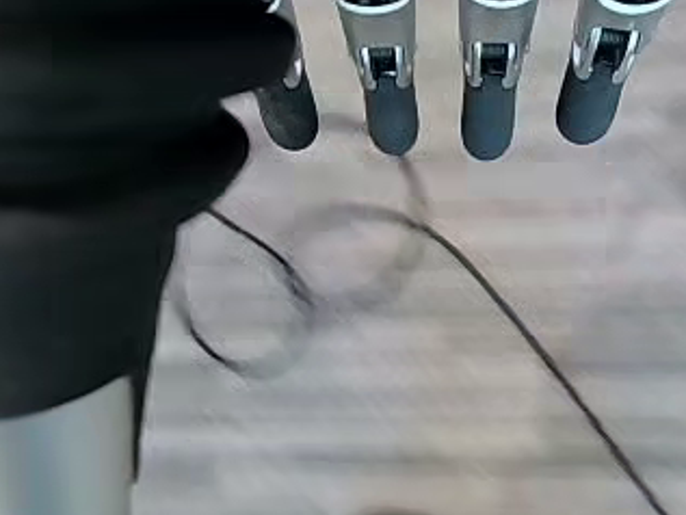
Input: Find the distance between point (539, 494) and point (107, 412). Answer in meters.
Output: I get 0.545m.
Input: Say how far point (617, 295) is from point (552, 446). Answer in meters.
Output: Approximately 0.140m.
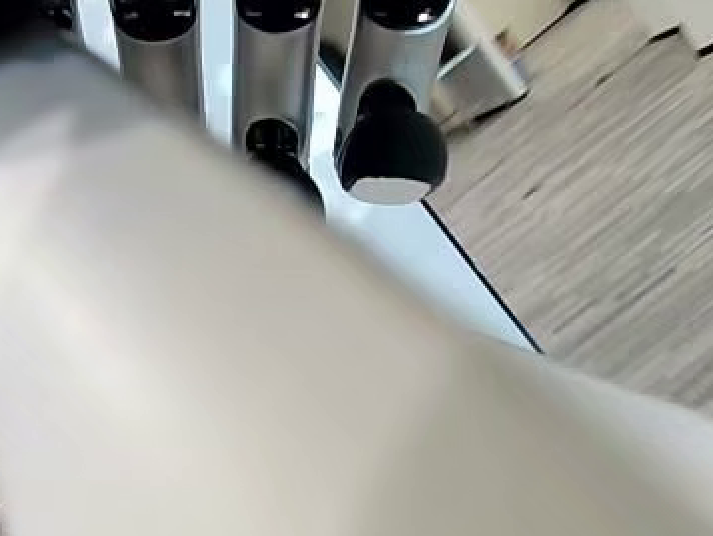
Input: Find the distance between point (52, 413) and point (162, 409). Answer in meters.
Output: I get 0.014m.
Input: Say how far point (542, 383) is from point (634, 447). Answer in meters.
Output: Approximately 0.012m.
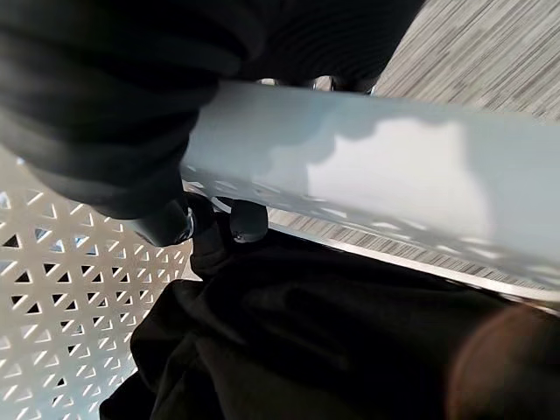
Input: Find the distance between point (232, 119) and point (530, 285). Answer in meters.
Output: I get 0.173m.
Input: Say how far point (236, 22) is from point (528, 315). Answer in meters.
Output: Approximately 0.198m.
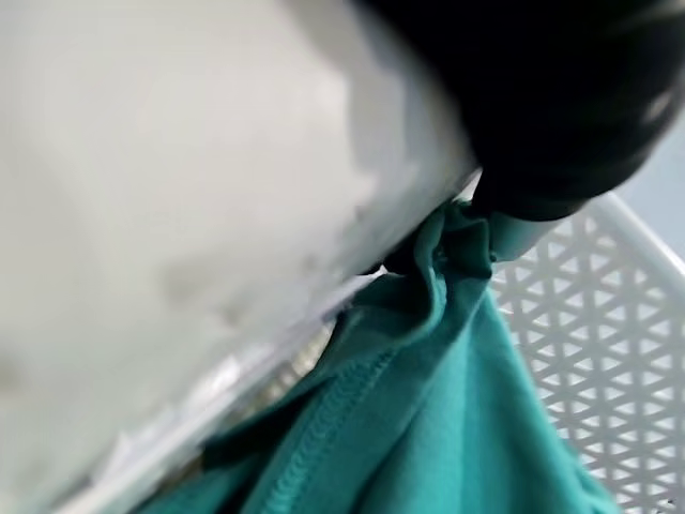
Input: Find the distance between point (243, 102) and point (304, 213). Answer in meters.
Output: I get 0.020m.
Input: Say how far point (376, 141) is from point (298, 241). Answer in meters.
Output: Approximately 0.024m.
